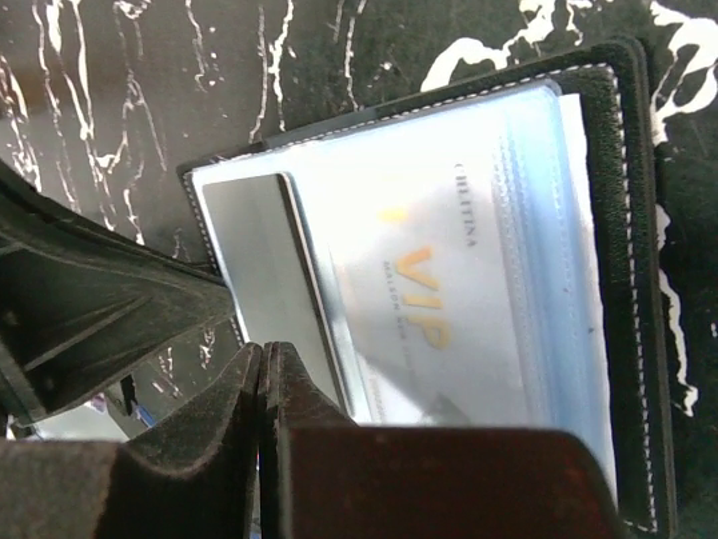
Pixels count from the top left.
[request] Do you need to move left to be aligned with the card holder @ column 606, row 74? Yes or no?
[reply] no
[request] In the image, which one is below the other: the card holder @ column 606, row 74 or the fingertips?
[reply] the fingertips
